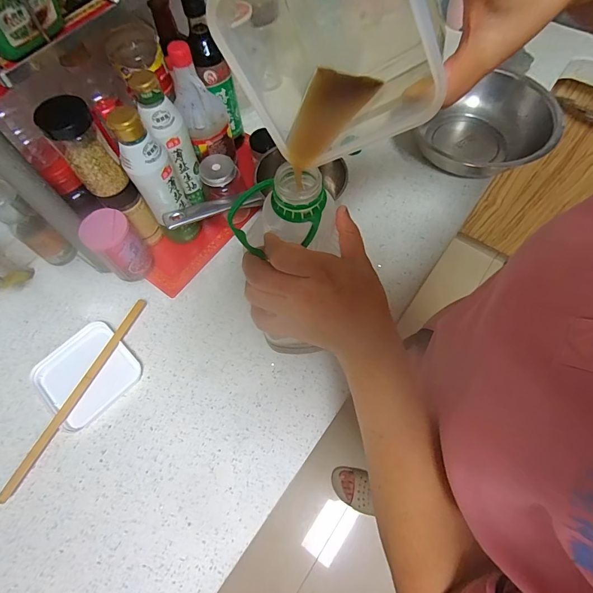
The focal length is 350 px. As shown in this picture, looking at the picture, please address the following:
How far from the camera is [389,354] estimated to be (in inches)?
11.23

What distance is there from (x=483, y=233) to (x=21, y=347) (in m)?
1.416

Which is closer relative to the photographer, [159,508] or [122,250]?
[159,508]

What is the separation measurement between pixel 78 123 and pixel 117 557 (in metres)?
0.507

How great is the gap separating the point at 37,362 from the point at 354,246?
48.7cm

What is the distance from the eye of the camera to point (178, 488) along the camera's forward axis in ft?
1.452

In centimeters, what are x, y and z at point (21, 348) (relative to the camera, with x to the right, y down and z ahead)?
(-41.4, 7.9, 52.9)

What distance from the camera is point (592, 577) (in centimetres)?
14.3

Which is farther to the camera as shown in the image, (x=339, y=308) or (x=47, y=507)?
(x=47, y=507)

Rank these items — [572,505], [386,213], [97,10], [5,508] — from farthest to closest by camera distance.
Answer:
[386,213] > [5,508] > [97,10] > [572,505]

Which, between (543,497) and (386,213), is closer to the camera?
(543,497)

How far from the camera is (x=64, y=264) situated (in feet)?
1.918

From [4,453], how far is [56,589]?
18.2cm

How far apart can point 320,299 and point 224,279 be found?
31.9 centimetres

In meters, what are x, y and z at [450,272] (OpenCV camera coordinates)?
(0.686, -0.108, 1.563)

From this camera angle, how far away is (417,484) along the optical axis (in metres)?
0.263

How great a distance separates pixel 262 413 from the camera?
0.478 metres

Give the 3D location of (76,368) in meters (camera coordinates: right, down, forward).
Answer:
(-0.319, 0.104, 0.510)

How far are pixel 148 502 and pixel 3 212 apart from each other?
16.93 inches

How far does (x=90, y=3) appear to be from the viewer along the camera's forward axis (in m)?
0.387

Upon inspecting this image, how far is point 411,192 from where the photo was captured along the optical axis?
0.630 meters

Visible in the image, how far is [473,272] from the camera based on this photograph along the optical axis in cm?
154.9

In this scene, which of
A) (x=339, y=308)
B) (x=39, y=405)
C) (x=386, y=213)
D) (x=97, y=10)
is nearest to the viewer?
(x=339, y=308)
